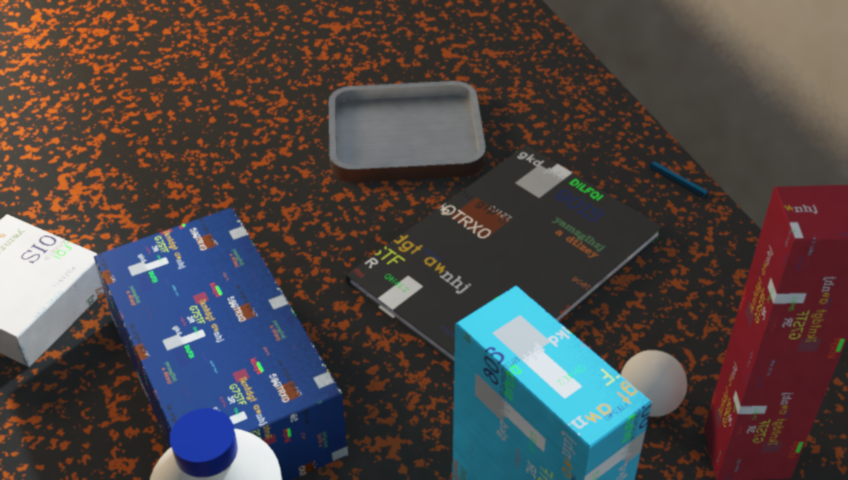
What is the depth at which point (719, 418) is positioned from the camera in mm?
649

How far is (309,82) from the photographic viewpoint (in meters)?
0.928

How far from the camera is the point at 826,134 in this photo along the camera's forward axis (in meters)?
1.076

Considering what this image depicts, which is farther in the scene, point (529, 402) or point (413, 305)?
point (413, 305)

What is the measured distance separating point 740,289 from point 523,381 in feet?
1.033

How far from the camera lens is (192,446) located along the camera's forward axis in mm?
520

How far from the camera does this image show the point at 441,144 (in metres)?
0.867

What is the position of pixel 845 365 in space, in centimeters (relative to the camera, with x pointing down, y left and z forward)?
(8.0, -26.8, 71.8)

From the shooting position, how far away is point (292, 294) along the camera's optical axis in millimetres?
764

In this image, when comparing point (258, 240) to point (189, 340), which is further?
point (258, 240)

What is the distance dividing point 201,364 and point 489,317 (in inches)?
7.84

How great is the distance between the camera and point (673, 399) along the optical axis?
2.193 feet

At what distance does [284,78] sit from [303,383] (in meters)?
0.369

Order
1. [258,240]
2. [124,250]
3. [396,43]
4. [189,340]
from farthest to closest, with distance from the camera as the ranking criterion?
[396,43] → [258,240] → [124,250] → [189,340]

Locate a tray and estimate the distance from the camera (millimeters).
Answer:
(405, 132), 877 millimeters

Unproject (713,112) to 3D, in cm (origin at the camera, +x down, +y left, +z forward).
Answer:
(-14.0, -31.7, 124.0)

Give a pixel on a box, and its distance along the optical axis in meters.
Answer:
(40, 288), 0.729 meters

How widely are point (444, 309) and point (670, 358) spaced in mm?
151

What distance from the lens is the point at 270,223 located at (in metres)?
0.812
